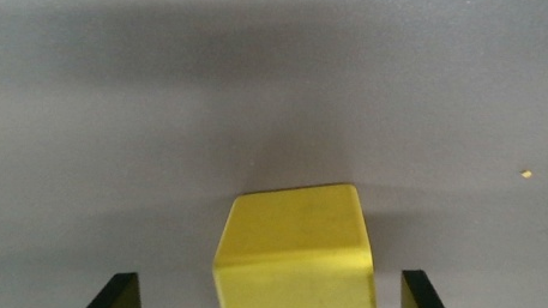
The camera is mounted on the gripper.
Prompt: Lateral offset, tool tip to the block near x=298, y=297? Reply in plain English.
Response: I need to move sideways to line up with the block near x=298, y=297, and the move is 10 millimeters right.

